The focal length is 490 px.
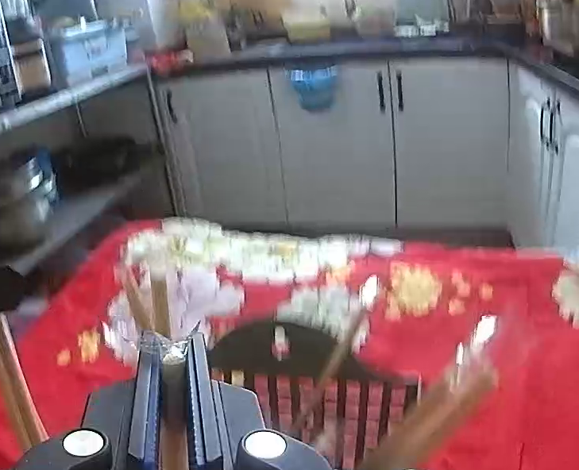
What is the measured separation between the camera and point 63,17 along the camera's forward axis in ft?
4.805

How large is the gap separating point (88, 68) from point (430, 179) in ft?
3.921

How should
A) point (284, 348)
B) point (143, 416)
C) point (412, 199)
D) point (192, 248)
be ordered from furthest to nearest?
point (412, 199) > point (192, 248) > point (284, 348) > point (143, 416)

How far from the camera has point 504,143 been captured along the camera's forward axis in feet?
4.982

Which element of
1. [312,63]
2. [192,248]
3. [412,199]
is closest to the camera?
[192,248]

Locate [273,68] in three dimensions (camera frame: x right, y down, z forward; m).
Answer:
(-0.038, -0.554, 1.574)

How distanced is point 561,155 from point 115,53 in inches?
55.28

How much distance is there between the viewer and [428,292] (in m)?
0.534

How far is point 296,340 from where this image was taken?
284 mm

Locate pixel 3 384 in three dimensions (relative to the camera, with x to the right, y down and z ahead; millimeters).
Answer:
(-110, 61, 162)

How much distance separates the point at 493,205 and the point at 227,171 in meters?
0.986

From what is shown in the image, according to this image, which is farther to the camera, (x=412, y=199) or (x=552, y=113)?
(x=412, y=199)

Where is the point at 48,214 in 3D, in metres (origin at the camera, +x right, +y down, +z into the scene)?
(-0.625, -0.053, 1.161)

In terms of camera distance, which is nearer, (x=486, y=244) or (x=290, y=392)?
(x=290, y=392)

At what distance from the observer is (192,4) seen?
197.6cm

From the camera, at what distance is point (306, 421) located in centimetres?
29.1

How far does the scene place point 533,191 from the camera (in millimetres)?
1297

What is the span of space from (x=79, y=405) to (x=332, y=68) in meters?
1.335

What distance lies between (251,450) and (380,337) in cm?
42.2

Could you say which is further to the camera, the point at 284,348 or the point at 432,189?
the point at 432,189

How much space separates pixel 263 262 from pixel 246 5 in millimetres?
1702

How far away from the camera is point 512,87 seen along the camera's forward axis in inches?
55.35

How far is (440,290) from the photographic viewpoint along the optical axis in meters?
0.536
